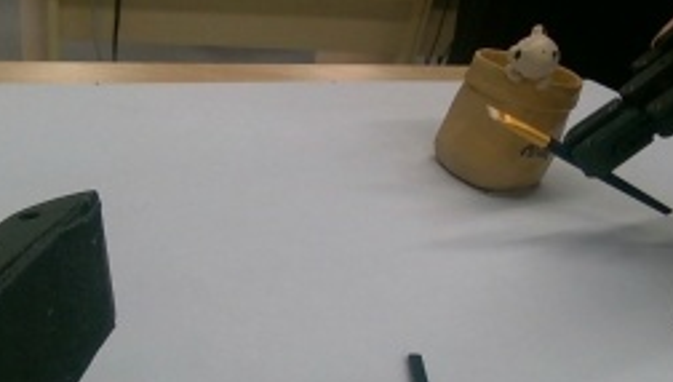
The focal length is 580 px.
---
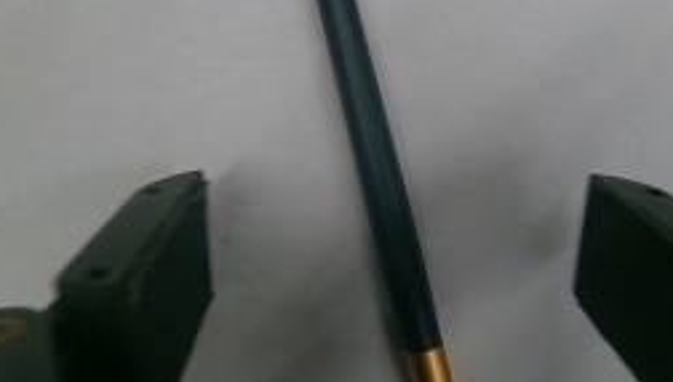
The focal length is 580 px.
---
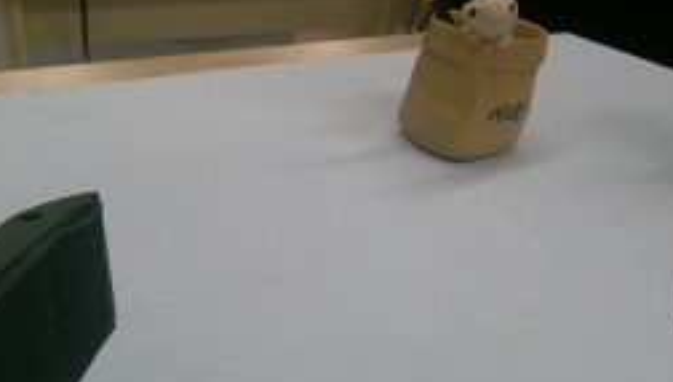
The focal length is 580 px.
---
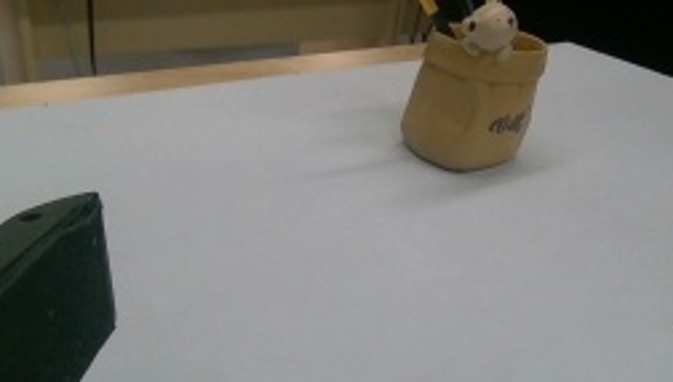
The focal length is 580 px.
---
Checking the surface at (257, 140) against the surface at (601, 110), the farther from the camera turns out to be the surface at (601, 110).
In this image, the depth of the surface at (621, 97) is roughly 54 centimeters.
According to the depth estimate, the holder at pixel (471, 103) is 35 centimeters from the camera.
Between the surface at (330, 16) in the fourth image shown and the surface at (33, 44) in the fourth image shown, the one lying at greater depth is the surface at (330, 16) in the fourth image shown.
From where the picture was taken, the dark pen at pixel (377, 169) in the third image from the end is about 11 centimeters away.
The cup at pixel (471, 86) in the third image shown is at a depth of 34 centimeters.
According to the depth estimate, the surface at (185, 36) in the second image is 11 centimeters from the camera.
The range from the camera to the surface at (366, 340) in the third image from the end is 11 centimeters.
